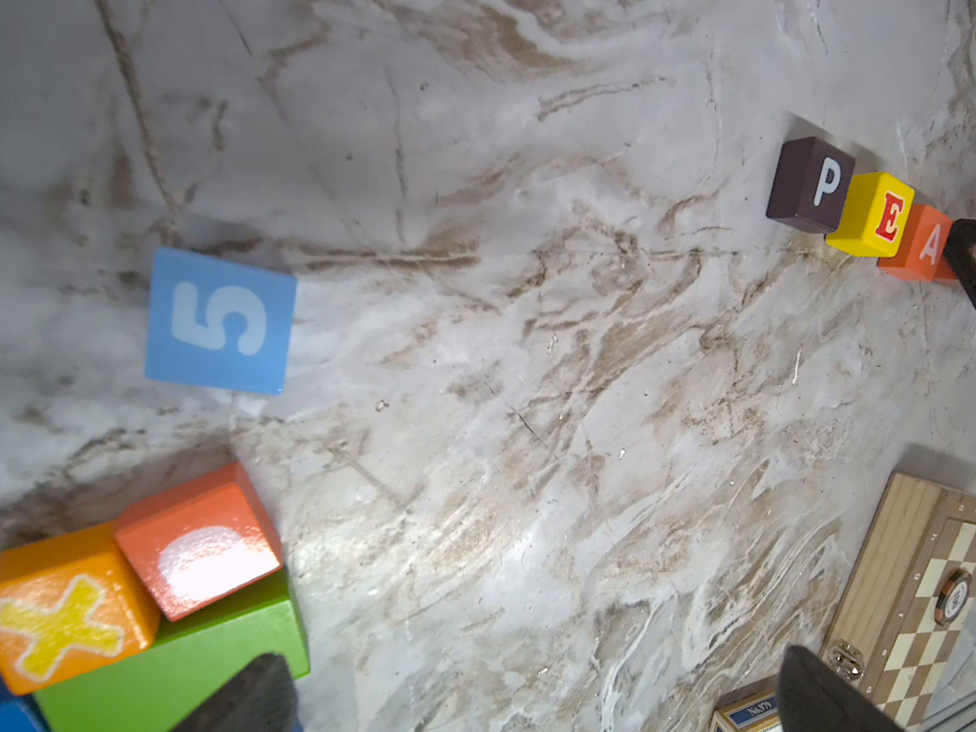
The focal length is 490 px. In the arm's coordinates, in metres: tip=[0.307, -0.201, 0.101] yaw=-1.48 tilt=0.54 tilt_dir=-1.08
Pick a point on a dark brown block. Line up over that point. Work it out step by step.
Dark brown block: at (815, 166)
Where the gripper would land: (411, 490)
Error right in the picture ≈ 0.167 m
Error up in the picture ≈ 0.106 m
Picture right, in the arm's axes = (cos(yaw), sin(yaw)) = (cos(-1.48), sin(-1.48)) = (0.091, -0.996)
Picture up, in the arm's axes = (-sin(yaw), cos(yaw)) = (0.996, 0.091)
Move = error right * picture right + error up * picture up = 0.167 * (0.091, -0.996) + 0.106 * (0.996, 0.091) = (0.121, -0.157) m
New position = tip + move = (0.307, -0.201) + (0.121, -0.157) = (0.428, -0.358) m
Distance to move = sqrt(0.121^2 + (-0.157)^2) = 0.198 m
Lined up before moving (within 0.02 m)? 0.198 >= 0.02, so no
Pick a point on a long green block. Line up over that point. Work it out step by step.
Long green block: at (112, 709)
Where the gripper would land: (411, 490)
Error right in the picture ≈ -0.084 m
Error up in the picture ≈ -0.034 m
Picture right, in the arm's axes = (cos(yaw), sin(yaw)) = (cos(-1.48), sin(-1.48)) = (0.091, -0.996)
Picture up, in the arm's axes = (-sin(yaw), cos(yaw)) = (0.996, 0.091)
Move = error right * picture right + error up * picture up = -0.084 * (0.091, -0.996) + (-0.034) * (0.996, 0.091) = (-0.042, 0.081) m
New position = tip + move = (0.307, -0.201) + (-0.042, 0.081) = (0.265, -0.120) m
Distance to move = sqrt((-0.042)^2 + 0.081^2) = 0.091 m
Lined up before moving (within 0.02 m)? 0.091 >= 0.02, so no
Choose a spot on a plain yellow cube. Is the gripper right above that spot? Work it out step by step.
Plain yellow cube: at (869, 233)
Where the gripper would land: (411, 490)
Error right in the picture ≈ 0.205 m
Error up in the picture ≈ 0.083 m
Picture right, in the arm's axes = (cos(yaw), sin(yaw)) = (cos(-1.48), sin(-1.48)) = (0.091, -0.996)
Picture up, in the arm's axes = (-sin(yaw), cos(yaw)) = (0.996, 0.091)
Move = error right * picture right + error up * picture up = 0.205 * (0.091, -0.996) + 0.083 * (0.996, 0.091) = (0.101, -0.197) m
New position = tip + move = (0.307, -0.201) + (0.101, -0.197) = (0.408, -0.398) m
Distance to move = sqrt(0.101^2 + (-0.197)^2) = 0.221 m
Lined up (within 0.02 m)? 0.221 >= 0.02, so no
